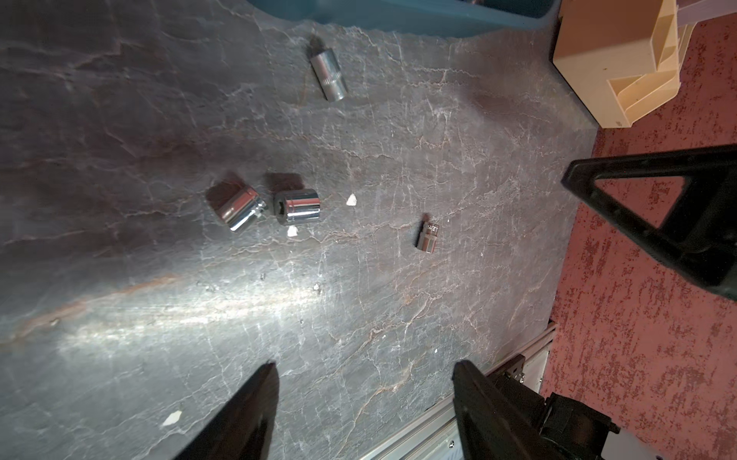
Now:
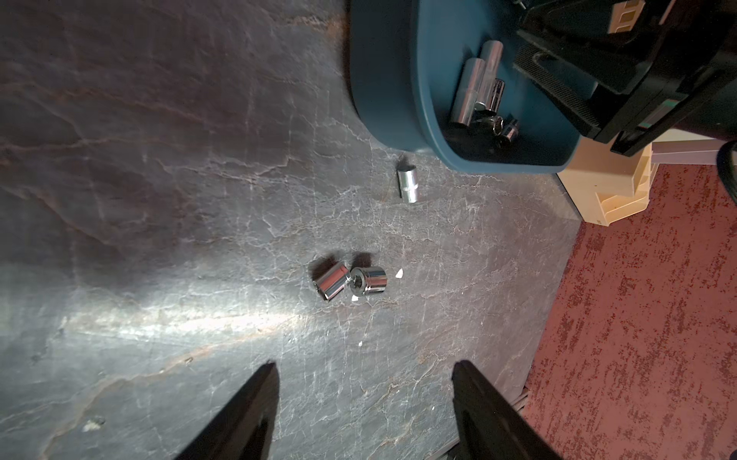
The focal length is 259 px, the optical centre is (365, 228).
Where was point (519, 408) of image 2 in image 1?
[546, 344]
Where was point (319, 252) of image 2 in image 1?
[217, 176]
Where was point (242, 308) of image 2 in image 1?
[116, 252]
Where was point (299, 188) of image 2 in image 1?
[154, 87]
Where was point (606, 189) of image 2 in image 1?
[619, 72]
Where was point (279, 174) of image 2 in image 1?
[111, 67]
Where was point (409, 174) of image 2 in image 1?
[322, 57]
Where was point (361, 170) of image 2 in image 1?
[251, 61]
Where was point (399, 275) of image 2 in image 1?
[351, 202]
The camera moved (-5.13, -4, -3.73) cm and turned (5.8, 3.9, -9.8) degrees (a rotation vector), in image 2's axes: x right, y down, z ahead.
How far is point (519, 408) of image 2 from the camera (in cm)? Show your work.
Same point in image 1: (546, 344)
Lens distortion: small, but non-square pixels can throw off triangulation
Depth ≈ 65.7 cm
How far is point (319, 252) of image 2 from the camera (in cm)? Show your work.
Same point in image 1: (217, 176)
Lens distortion: small
Without the rotation = (217, 176) rotated by (-5.8, -3.9, 9.8) degrees = (205, 175)
Parallax in x = 205 − 319 = -114 px
Pixels from centre = 205 − 365 = -160 px
Depth = (focal length × move right − pixels from centre × move ahead) ÷ parallax = (259 × (-5.13) − (-160) × (-3.73)) ÷ (-114) = (-1328.67 − 596.8) ÷ (-114) = -1925.47 ÷ (-114) = 16.9 cm
